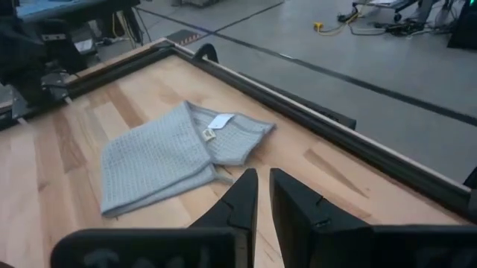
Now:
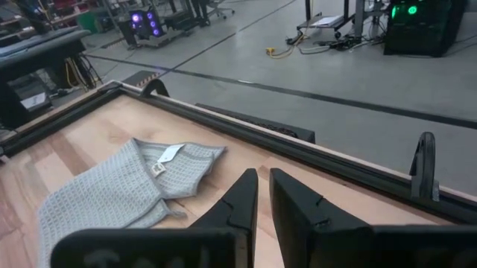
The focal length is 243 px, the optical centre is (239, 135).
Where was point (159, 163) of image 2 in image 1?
[210, 129]
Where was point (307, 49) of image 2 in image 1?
[359, 29]
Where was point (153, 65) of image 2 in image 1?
[195, 25]
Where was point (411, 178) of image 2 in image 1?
[470, 191]
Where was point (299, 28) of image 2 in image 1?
[355, 5]
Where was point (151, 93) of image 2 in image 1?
[203, 58]
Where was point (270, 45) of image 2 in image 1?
[319, 20]
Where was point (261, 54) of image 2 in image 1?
[307, 29]
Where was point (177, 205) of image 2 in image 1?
[225, 171]
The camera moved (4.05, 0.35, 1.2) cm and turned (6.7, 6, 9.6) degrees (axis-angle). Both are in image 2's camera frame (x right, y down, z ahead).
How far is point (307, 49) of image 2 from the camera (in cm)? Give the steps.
Same point in image 1: (359, 29)
Lens distortion: small
With the camera's turn undone = (359, 29) rotated by (-6.7, -6, -9.6) degrees = (309, 50)
Disparity in x = 309 − 307 = 2 px, too small to triangulate
Depth by eye ≈ 287.2 cm
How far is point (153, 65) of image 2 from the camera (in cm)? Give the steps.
Same point in image 1: (195, 25)
Lens distortion: small
With the camera's turn undone = (195, 25) rotated by (-6.7, -6, -9.6) degrees = (155, 66)
Disparity in x = 155 − 153 = 2 px, too small to triangulate
Depth by eye ≈ 379.5 cm
